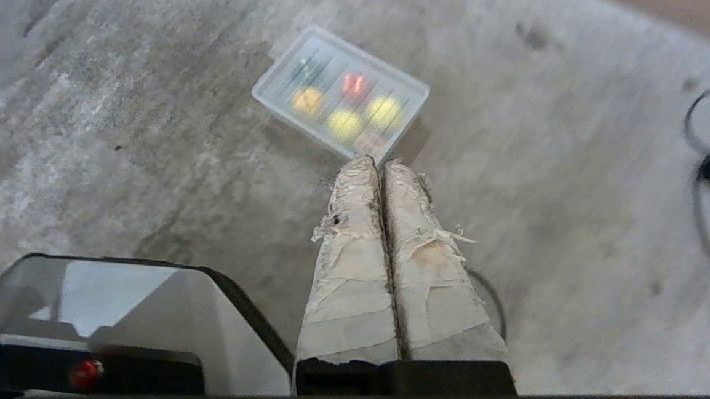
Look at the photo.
Report the depth value at pixel (252, 284). Report lengths in cm. Format: JSON
Answer: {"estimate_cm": 67.2}
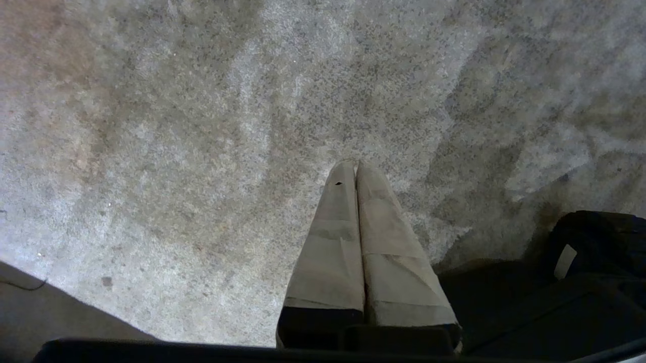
Report the depth value at pixel (318, 101). Report lengths in cm. Format: JSON
Answer: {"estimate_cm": 40.8}
